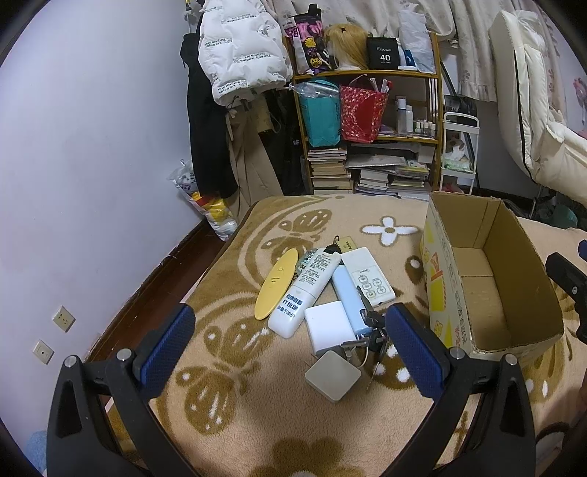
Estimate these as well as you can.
<question>So how far is the white remote seen at <304, 293> from the pale blue bar seen at <350, 297>?</question>
<answer>approximately 0.063 meters</answer>
<question>So how far is the spot at pixel <263, 127> from the spot at pixel <116, 301>?</question>
<answer>approximately 1.102 meters</answer>
<question>So how far is the spot at pixel <412, 141> from the spot at pixel <422, 248>?</question>
<answer>approximately 0.885 meters</answer>
<question>So how far is the spot at pixel <462, 209> from the spot at pixel <275, 72>?</question>
<answer>approximately 0.737 meters</answer>
<question>Is the pale blue bar seen at <350, 297> nearer to the point the photo was taken from than the spot at pixel <263, 127>?</question>
<answer>yes</answer>
<question>camera to the white remote seen at <304, 293> distance pls</question>
<answer>approximately 0.302 meters</answer>
<question>ok so the spot at pixel <412, 141> and the spot at pixel <462, 209>, which one is further away from the camera in this shot</question>
<answer>the spot at pixel <412, 141></answer>
<question>From the camera, how far is the spot at pixel <116, 301>?</question>
<answer>approximately 0.805 meters</answer>
